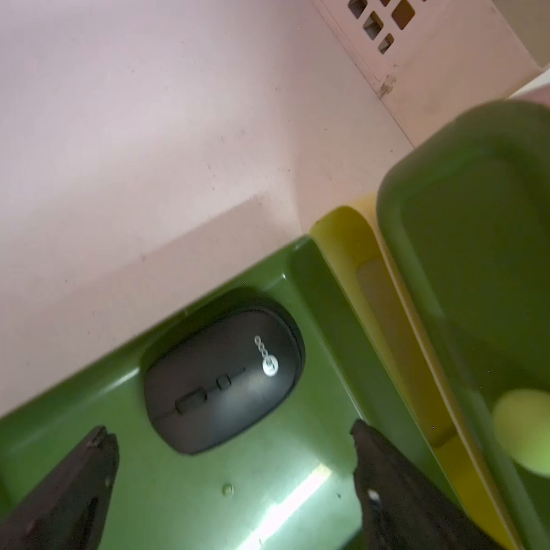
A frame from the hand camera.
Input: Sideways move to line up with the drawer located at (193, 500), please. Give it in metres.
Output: left by 0.021
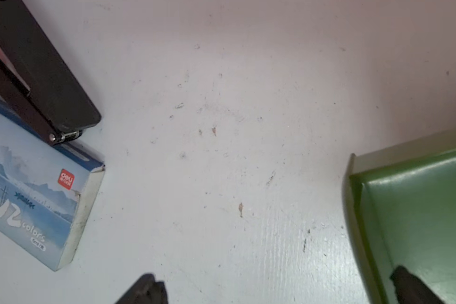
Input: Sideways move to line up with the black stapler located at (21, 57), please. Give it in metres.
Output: left by 0.203
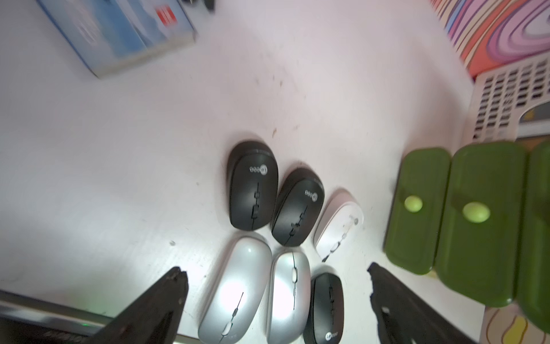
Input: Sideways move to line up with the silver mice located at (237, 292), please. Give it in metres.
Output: left by 0.042
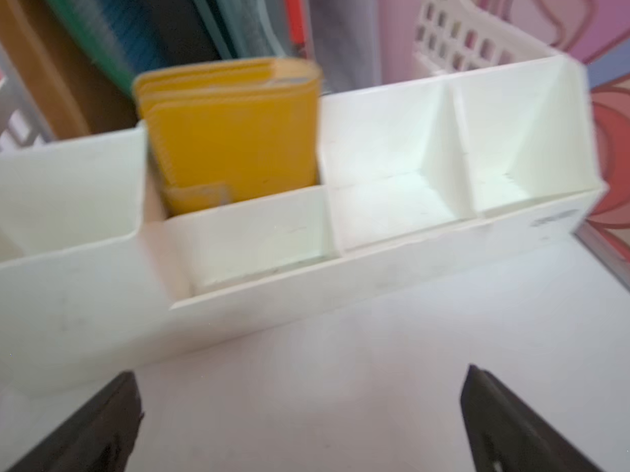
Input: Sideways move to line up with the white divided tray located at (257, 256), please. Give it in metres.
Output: left by 0.028
